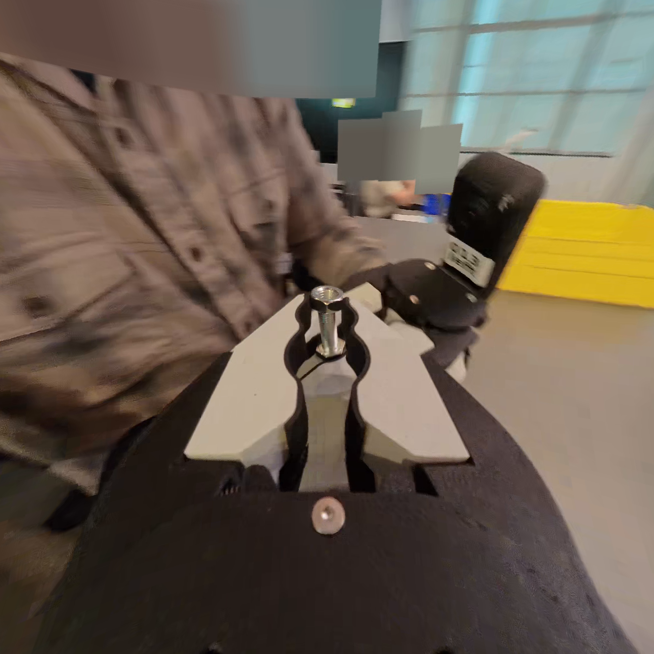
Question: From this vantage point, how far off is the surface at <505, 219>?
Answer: 145 millimeters.

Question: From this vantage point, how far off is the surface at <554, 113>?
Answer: 3805 millimeters.

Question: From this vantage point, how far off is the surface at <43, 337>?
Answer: 180 millimeters.

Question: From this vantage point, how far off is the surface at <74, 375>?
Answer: 194 millimeters.

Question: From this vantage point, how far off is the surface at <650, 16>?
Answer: 3114 millimeters.

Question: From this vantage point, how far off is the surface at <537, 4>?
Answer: 3300 millimeters.

